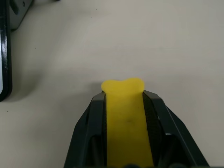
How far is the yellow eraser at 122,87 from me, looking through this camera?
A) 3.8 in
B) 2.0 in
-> A) 3.8 in
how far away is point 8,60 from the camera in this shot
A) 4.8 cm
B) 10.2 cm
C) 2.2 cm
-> B) 10.2 cm
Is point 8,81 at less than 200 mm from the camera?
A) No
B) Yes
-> B) Yes
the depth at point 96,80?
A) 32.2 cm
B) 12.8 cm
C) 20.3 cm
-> B) 12.8 cm
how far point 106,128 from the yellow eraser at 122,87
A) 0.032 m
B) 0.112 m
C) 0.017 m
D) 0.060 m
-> A) 0.032 m
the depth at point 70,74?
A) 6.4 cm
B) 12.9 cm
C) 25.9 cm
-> B) 12.9 cm
